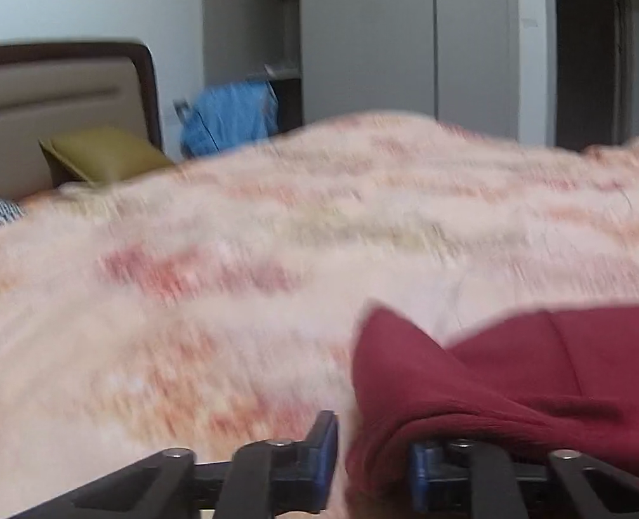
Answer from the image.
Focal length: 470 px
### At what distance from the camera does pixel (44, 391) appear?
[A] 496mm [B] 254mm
B

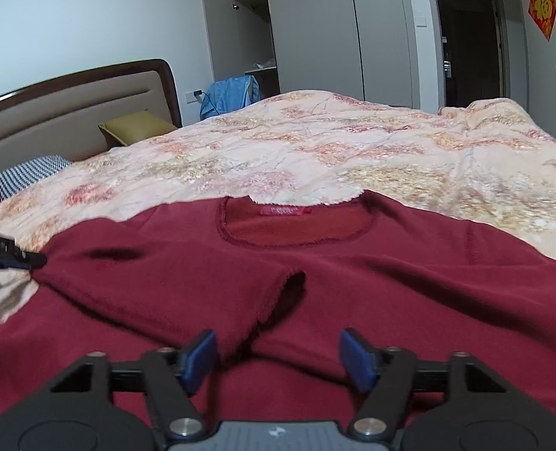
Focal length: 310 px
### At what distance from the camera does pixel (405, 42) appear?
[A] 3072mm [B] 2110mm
B

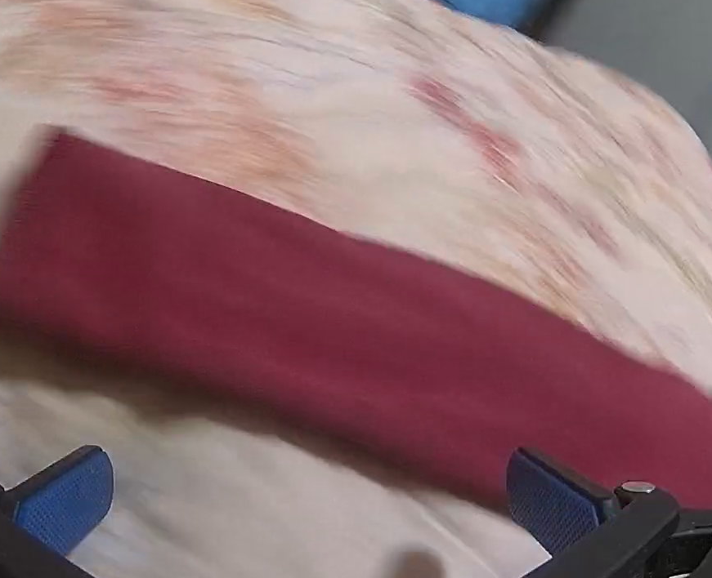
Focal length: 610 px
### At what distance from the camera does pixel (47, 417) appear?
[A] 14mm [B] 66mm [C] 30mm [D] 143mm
D

